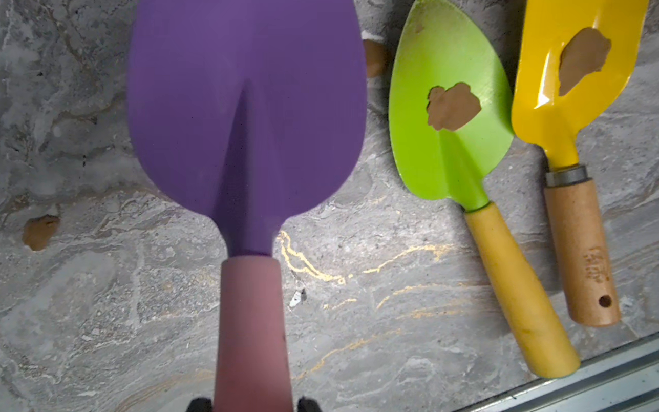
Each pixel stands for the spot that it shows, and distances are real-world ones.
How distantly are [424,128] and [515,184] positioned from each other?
0.235 ft

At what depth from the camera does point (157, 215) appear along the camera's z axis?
0.18 metres

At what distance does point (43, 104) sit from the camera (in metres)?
0.16

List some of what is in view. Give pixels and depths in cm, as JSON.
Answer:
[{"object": "purple hand trowel", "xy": [245, 86], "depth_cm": 10.4}]

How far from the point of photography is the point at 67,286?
0.18 metres

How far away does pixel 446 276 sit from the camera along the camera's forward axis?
240mm

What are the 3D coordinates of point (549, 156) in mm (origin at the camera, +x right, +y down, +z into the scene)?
(125, -26, 234)

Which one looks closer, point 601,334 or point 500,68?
point 500,68

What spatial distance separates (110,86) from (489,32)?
0.21 metres

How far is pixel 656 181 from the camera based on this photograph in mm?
264

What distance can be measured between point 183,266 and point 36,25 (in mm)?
140

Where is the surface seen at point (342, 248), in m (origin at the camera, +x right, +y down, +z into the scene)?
(0.006, 0.025, 0.218)

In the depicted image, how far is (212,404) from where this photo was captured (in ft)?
0.26

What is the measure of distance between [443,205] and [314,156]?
0.14 m

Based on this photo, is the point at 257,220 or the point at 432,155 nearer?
the point at 257,220

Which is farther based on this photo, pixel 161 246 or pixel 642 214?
pixel 642 214

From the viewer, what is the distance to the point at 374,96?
208mm

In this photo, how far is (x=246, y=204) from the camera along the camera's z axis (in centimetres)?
9.9
